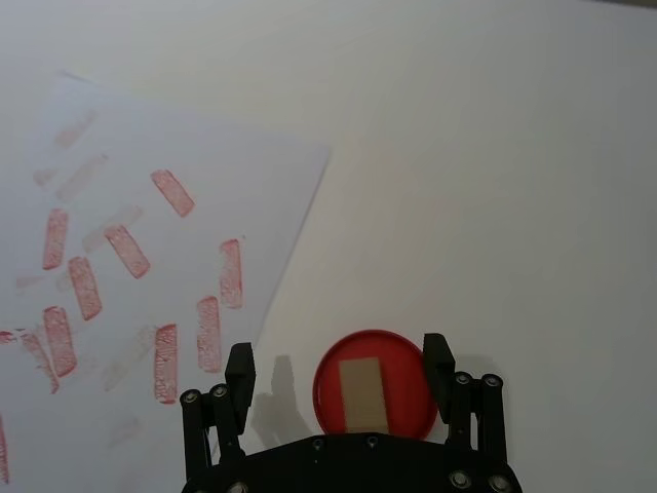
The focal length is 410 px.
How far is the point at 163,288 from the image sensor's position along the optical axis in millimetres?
238

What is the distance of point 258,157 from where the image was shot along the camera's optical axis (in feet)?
0.876

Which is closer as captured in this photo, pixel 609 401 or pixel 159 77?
pixel 609 401

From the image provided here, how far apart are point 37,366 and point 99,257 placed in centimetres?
6.9

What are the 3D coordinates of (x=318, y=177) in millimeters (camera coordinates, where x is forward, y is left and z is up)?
(260, 4, 45)

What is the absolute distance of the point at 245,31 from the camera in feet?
1.000

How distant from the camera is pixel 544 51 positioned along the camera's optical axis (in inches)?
11.07

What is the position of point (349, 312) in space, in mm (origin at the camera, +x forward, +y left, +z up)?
(228, -13, -37)

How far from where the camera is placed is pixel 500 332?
8.67 inches

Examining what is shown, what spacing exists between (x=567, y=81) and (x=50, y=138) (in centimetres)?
36.0

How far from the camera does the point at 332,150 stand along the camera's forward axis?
0.872ft

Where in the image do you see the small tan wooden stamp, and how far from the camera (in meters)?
[362, 395], 0.200 meters

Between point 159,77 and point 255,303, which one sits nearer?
point 255,303

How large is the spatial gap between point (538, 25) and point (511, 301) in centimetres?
20.6

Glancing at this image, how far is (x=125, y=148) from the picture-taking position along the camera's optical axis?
27.5 centimetres

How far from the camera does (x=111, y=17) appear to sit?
1.045 feet

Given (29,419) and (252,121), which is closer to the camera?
(29,419)

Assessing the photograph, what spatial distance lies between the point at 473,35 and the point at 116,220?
278 mm
